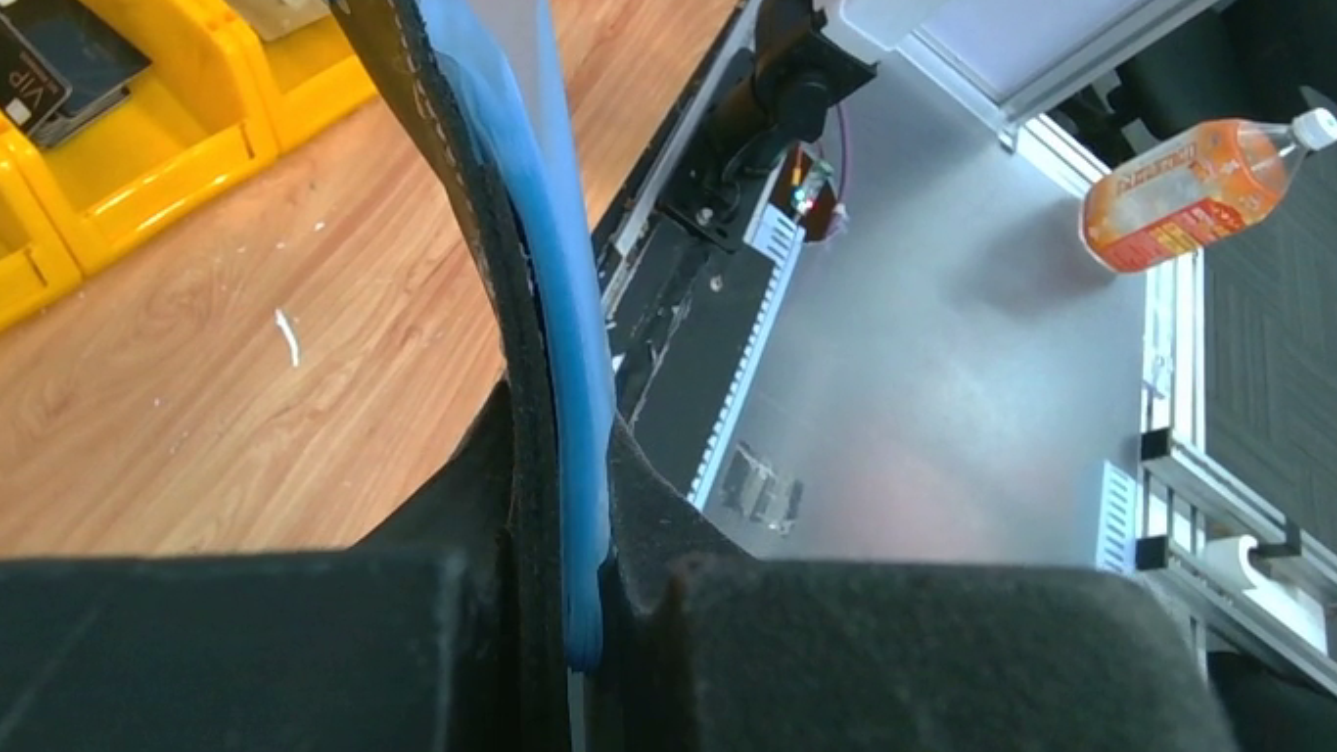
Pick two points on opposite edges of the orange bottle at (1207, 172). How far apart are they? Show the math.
Real size ~ 9.9 cm
Edge pixels: (1189, 130), (1234, 232)
Size in the image = sqrt((1234 - 1189)**2 + (232 - 130)**2) = 111 px
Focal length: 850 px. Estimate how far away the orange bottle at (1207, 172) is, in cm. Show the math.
Depth = focal length * real size / size in the image = 850 * 9.9 / 111 = 75.8 cm
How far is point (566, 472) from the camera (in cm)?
8.6
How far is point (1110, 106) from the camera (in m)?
2.285
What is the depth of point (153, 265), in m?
0.441
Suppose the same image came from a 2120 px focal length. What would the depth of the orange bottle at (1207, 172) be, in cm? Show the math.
Depth = focal length * real size / size in the image = 2120 * 9.9 / 111 = 189.1 cm
